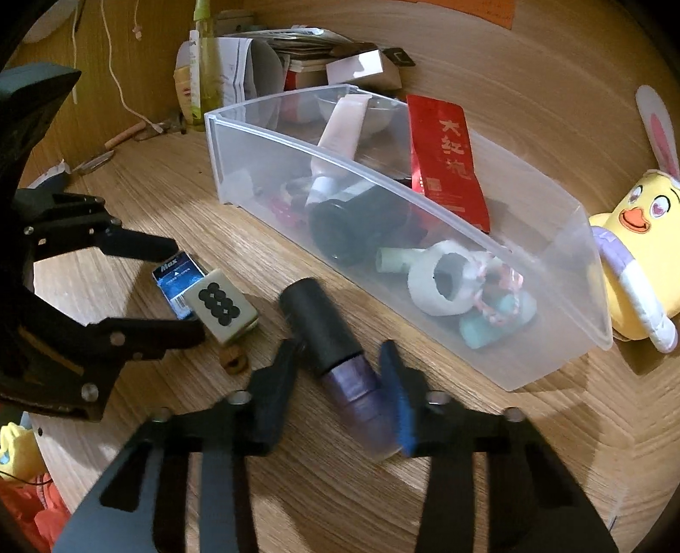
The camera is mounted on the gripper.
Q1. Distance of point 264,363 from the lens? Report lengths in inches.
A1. 4.9 in

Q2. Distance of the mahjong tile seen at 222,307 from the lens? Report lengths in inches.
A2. 4.7 in

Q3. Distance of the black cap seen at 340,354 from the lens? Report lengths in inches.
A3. 4.3 in

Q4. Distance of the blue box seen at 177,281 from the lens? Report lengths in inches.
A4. 5.4 in

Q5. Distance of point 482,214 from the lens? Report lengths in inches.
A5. 6.8 in

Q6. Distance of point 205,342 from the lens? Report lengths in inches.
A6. 4.9 in

